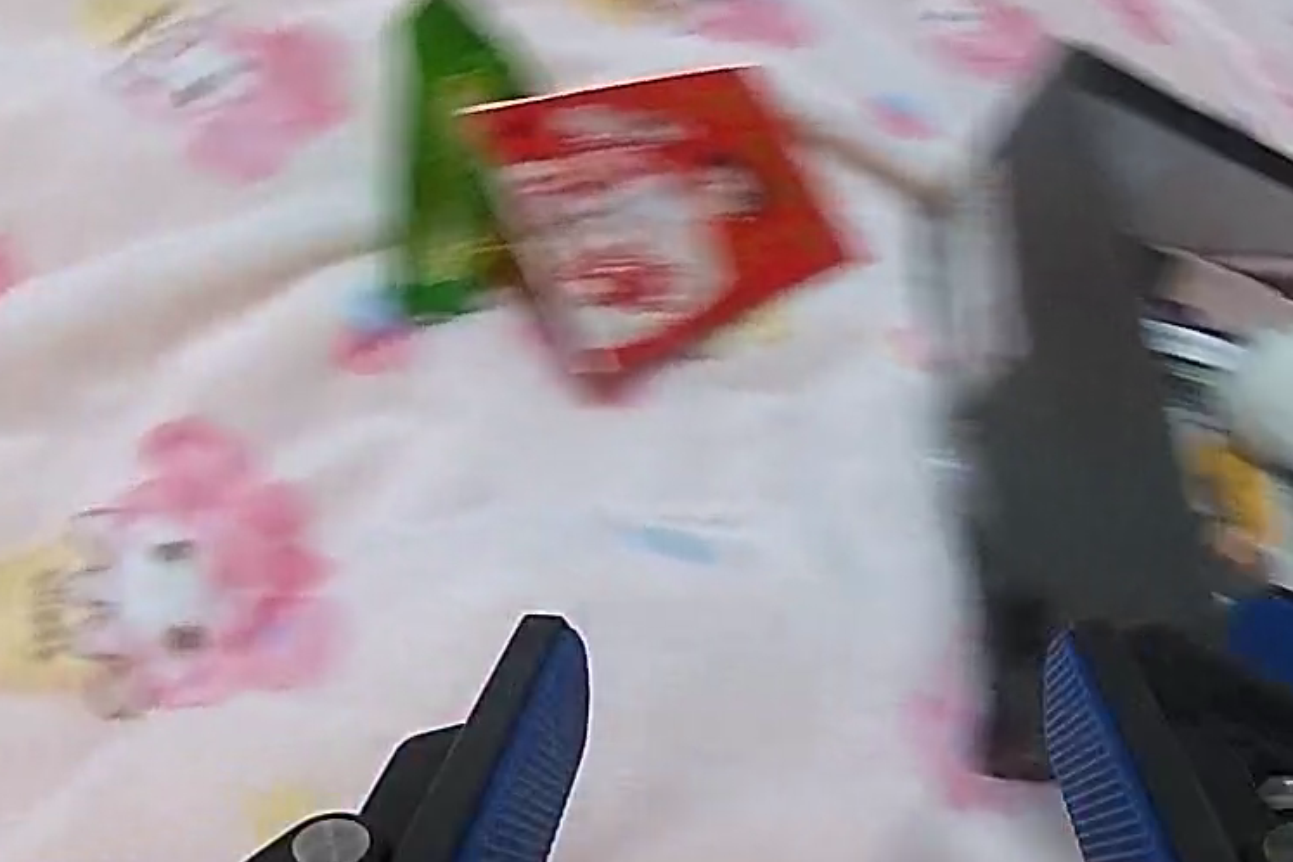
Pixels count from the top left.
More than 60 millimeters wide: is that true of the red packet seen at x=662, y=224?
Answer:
yes
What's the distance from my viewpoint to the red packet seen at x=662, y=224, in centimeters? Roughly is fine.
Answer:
around 33 centimeters
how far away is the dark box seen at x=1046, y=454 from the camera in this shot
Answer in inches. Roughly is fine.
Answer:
around 12 inches
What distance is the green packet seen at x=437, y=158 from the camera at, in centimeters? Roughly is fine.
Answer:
around 29 centimeters
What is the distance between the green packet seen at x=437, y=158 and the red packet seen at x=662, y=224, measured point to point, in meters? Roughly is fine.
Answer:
around 0.07 meters
